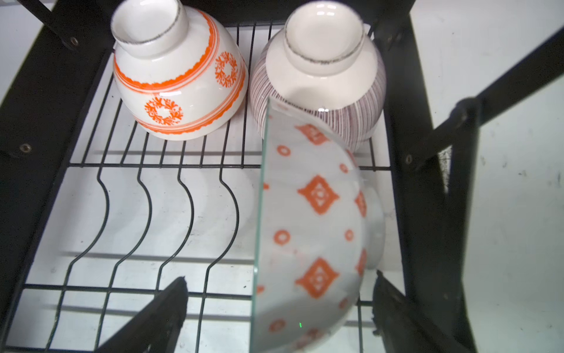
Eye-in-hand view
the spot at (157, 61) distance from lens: 133 millimeters.
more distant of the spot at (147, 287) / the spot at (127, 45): The spot at (147, 287).
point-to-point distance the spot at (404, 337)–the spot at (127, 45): 203 millimeters.
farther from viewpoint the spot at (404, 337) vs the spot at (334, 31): The spot at (334, 31).
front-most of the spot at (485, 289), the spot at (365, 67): The spot at (365, 67).
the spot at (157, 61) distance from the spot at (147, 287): 162 millimeters.
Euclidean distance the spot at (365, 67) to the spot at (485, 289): 179 millimeters.
